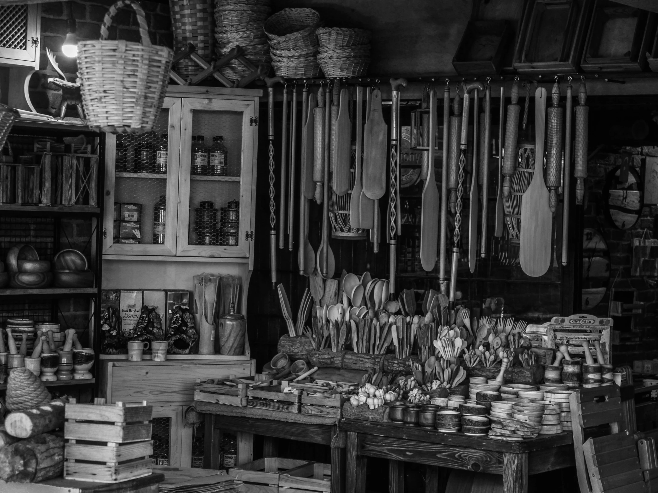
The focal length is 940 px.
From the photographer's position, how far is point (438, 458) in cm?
405

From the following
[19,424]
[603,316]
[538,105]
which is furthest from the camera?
[603,316]

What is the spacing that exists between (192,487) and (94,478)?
88cm

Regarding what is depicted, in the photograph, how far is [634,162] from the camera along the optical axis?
7.06 m

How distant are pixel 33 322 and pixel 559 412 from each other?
2.75 m

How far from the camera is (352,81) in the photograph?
5.16 meters

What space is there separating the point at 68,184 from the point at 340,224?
1.45 metres

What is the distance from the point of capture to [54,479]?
3046 mm

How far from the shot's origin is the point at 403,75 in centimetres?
523

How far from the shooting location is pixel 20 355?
4585 mm

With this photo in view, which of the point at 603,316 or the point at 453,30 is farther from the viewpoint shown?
the point at 603,316

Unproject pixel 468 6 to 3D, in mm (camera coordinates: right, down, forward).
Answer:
(768, -1326, 5165)

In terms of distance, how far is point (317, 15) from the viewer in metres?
5.30

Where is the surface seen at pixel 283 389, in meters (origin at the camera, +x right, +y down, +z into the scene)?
(-0.22, 0.70, 4.62)

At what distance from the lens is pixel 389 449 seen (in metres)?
4.20

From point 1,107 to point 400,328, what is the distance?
2271 mm

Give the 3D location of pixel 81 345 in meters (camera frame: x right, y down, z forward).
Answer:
(-1.34, 0.54, 5.07)

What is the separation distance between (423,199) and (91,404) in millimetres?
2226

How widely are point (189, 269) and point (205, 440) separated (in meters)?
1.06

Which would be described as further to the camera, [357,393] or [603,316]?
[603,316]

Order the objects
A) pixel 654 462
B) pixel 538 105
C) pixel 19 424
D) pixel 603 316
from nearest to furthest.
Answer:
pixel 19 424, pixel 654 462, pixel 538 105, pixel 603 316

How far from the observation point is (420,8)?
525cm

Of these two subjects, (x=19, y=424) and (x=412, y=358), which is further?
(x=412, y=358)
